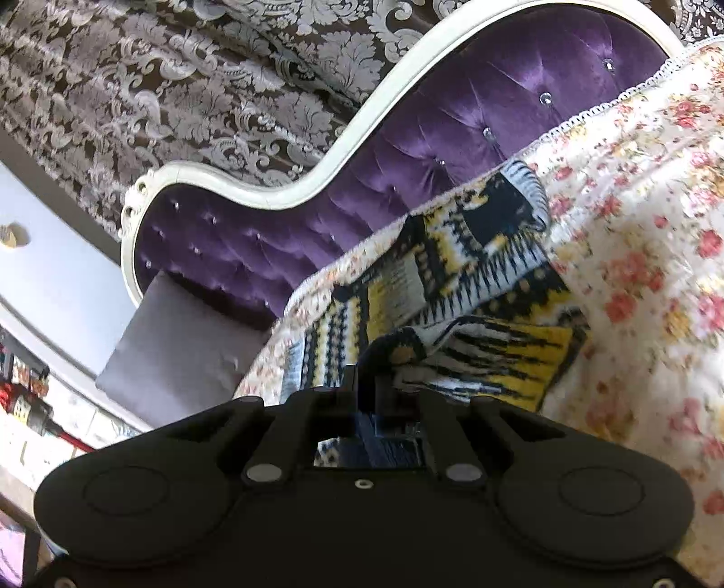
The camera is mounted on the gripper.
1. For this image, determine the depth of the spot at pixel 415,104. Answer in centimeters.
40.5 centimeters
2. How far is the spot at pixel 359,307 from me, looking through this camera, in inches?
18.0 inches
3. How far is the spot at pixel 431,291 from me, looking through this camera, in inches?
14.0 inches
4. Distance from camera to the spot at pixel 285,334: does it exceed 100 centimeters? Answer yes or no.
no
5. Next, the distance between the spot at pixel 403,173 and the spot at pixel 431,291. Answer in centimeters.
22.2 centimeters
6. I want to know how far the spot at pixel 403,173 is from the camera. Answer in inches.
19.0 inches
